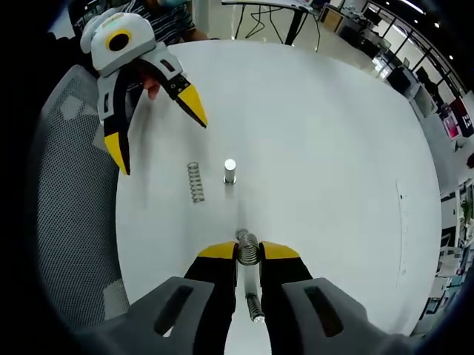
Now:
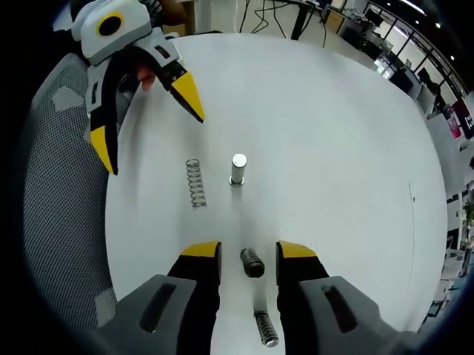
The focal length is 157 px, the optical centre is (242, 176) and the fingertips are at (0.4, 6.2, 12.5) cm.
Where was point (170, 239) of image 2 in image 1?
[174, 231]
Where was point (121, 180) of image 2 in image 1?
[131, 181]
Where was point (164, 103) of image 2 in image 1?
[169, 110]
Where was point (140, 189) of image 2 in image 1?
[148, 189]
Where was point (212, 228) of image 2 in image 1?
[210, 221]
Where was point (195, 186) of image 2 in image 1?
[195, 185]
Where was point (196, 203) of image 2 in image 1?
[196, 199]
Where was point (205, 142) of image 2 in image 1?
[205, 146]
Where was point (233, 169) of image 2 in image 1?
[226, 171]
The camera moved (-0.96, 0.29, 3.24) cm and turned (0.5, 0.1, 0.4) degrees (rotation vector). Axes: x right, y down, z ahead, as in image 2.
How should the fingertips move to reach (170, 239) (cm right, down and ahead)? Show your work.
Same point in image 1: (174, 231)
Lens distortion: too large to triangulate
Estimated depth: about 15.1 cm
Right of the camera: about -7.9 cm
Down from the camera: about 7.0 cm
From the fingertips = (right, down, depth) - fingertips = (-7.9, 7.0, 15.1) - (0.4, 6.2, 12.5) = (-8.3, 0.8, 2.6) cm
Between the fingers? no
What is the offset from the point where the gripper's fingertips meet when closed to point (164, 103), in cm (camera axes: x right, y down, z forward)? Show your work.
Same point in image 1: (169, 110)
Lens distortion: too large to triangulate
Estimated depth: about 20.8 cm
Right of the camera: about -12.3 cm
Down from the camera: about -11.4 cm
From the fingertips = (right, down, depth) - fingertips = (-12.3, -11.4, 20.8) - (0.4, 6.2, 12.5) = (-12.7, -17.6, 8.3) cm
Between the fingers? no
